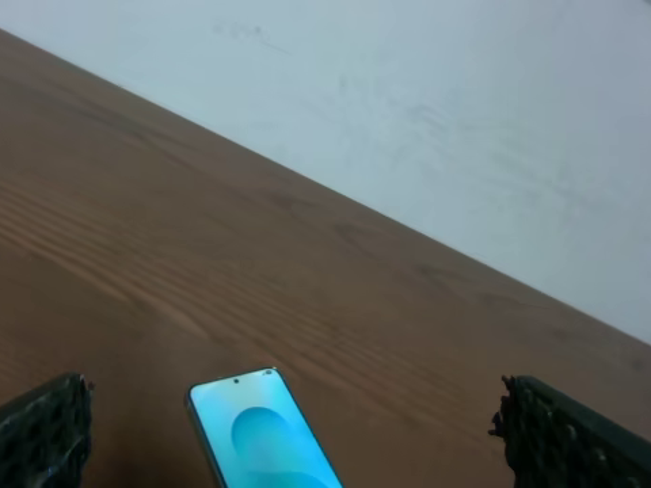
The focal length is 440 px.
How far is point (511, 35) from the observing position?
0.516 metres

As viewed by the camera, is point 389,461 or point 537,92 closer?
point 389,461

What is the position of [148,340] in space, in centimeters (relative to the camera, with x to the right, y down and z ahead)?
(-11.8, 6.4, 28.5)

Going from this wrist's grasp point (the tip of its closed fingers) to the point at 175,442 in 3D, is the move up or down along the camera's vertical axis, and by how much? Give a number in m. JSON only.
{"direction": "down", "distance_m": 0.078}

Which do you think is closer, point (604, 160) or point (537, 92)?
point (537, 92)

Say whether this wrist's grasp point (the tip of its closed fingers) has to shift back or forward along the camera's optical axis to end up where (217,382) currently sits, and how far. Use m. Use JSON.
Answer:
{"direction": "forward", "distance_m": 0.181}

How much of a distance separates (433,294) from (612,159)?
0.970 ft

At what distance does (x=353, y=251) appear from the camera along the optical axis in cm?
50.8

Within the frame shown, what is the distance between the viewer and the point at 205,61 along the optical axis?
0.549 m

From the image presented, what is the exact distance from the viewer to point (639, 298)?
67.3 cm

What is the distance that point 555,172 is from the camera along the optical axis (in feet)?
1.931

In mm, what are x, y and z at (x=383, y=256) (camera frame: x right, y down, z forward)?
(68, 15, 533)

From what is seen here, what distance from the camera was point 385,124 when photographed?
57.2 centimetres

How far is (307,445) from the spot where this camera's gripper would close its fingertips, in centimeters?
19.6

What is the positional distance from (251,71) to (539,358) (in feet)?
1.592

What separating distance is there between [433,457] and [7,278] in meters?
0.317

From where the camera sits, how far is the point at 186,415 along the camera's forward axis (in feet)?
0.843

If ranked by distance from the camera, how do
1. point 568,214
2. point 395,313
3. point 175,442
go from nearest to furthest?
point 175,442, point 395,313, point 568,214

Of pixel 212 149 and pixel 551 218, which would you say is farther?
pixel 551 218

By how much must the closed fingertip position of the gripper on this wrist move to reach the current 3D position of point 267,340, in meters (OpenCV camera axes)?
(-0.037, 0.040, 0.241)

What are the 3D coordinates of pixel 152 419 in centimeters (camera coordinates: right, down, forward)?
(-9.9, 10.1, 24.5)

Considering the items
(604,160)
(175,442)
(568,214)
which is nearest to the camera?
(175,442)

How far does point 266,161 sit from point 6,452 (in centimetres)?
54.6

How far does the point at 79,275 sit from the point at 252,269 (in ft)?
0.479

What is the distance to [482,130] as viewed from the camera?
0.569m

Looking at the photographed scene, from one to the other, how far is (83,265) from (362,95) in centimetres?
38.9

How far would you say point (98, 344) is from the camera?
10.42 inches
